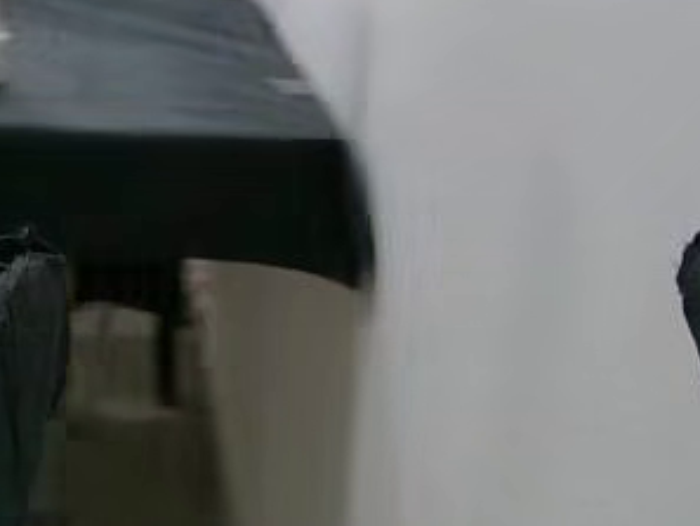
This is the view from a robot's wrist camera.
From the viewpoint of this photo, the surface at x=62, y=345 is 0.110 metres away.
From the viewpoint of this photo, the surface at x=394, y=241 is 0.662 metres away.
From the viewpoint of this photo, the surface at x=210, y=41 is 0.913 metres away.
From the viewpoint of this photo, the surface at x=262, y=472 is 1.030 metres away.
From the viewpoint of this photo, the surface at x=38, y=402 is 0.098 metres away.
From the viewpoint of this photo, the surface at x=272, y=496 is 0.987 metres away.
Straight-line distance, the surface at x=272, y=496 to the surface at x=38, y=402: 0.917 metres.
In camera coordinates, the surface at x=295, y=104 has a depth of 0.737 metres.
